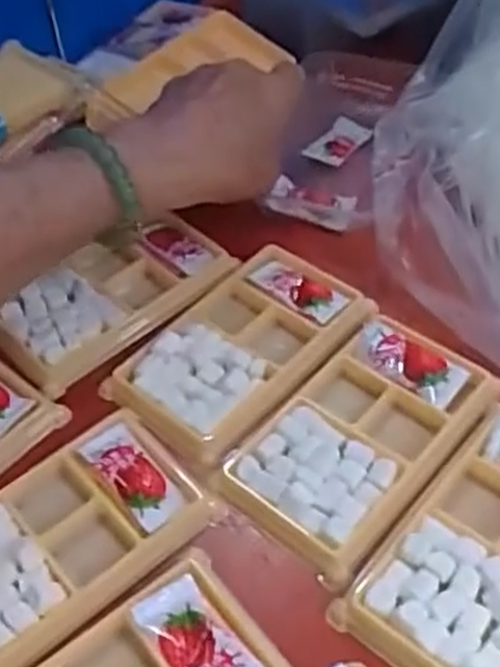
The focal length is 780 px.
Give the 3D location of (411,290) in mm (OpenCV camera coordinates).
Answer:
(89, -24, 434)

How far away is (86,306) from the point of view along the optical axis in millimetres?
439

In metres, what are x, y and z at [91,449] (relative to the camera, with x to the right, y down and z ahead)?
(-0.076, 0.056, 0.370)

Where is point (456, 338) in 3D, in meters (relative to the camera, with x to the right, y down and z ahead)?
(0.110, 0.003, 0.416)

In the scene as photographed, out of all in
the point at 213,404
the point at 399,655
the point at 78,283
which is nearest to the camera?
the point at 399,655

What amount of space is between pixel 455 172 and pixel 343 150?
10.3cm

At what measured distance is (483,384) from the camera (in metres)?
0.385

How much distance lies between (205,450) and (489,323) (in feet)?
0.528

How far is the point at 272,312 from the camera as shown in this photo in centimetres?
43.2

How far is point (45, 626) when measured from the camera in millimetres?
314

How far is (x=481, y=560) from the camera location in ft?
1.051

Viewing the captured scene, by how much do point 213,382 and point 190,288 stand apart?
71 mm

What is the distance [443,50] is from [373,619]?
34.1 centimetres

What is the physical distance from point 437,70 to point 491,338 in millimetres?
186

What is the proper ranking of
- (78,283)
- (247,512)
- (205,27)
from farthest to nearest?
(205,27) > (78,283) > (247,512)

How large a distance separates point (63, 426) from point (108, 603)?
0.335 ft

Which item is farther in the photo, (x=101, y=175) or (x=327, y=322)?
(x=327, y=322)

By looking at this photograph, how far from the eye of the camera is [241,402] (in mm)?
388

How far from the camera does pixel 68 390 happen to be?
0.407 m

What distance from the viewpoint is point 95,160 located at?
38.3 centimetres

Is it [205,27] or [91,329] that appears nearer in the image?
[91,329]

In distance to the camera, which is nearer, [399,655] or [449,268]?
[399,655]

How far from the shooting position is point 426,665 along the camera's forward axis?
297 millimetres
